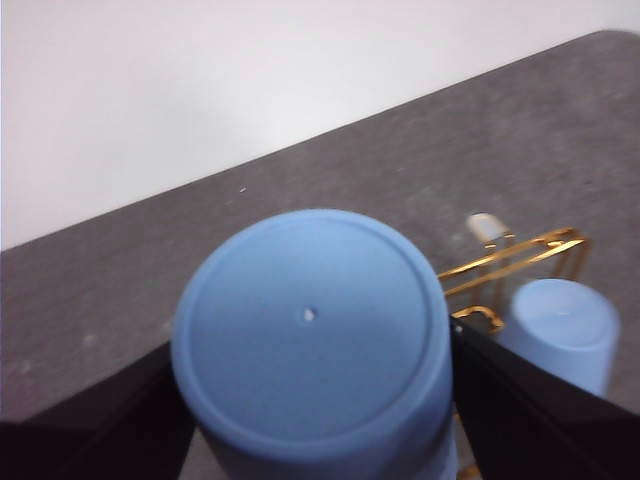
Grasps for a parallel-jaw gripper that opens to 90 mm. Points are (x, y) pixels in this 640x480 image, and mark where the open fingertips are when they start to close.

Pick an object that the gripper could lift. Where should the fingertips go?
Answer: [[466, 256], [566, 305]]

